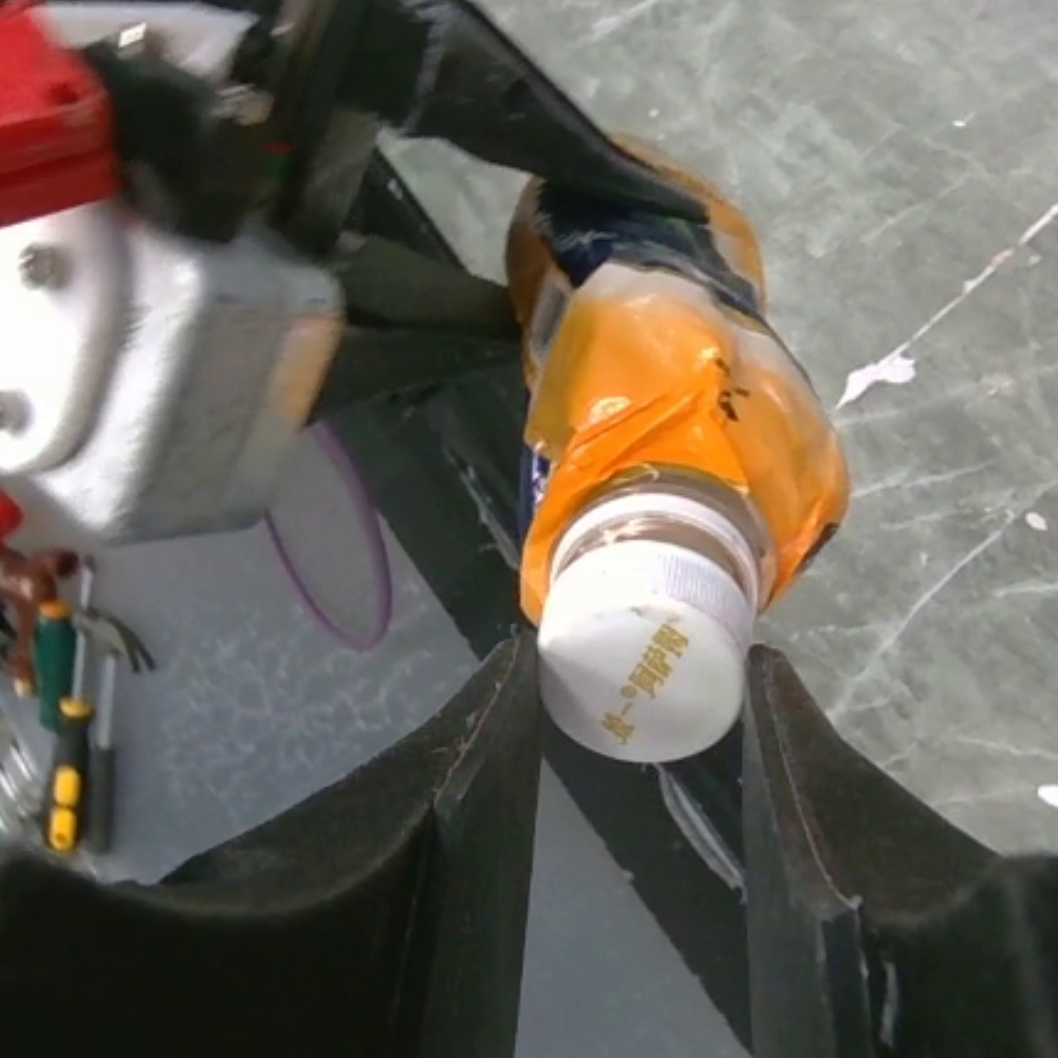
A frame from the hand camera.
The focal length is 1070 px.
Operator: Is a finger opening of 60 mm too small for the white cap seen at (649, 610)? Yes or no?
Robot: no
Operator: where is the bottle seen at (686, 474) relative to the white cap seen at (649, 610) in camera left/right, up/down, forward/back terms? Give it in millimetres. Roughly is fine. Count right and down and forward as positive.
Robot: (5, -18, 20)
